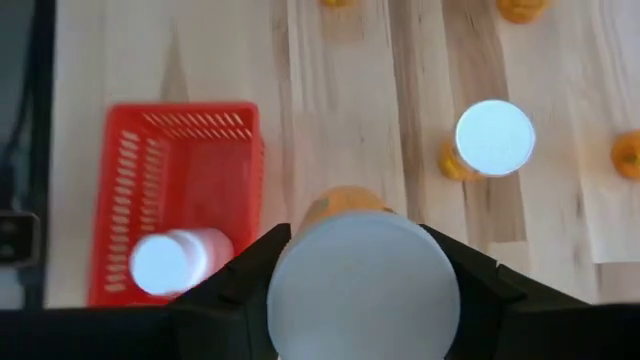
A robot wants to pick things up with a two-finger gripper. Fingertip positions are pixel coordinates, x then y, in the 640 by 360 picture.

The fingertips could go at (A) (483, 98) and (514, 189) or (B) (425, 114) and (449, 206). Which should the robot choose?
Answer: A

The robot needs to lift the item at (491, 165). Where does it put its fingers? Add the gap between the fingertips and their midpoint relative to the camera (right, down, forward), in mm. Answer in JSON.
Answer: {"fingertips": [[449, 107], [505, 190]], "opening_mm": 67, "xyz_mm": [103, -22, 220]}

